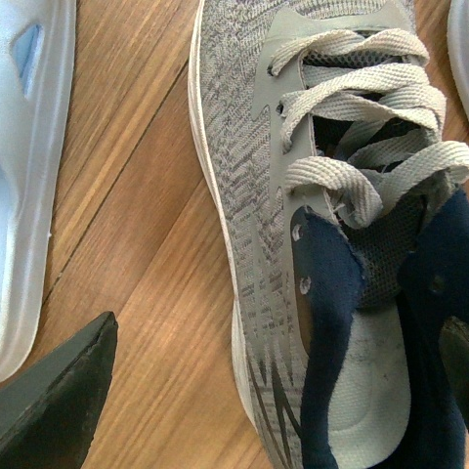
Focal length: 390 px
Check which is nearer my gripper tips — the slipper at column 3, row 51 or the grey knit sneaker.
the grey knit sneaker
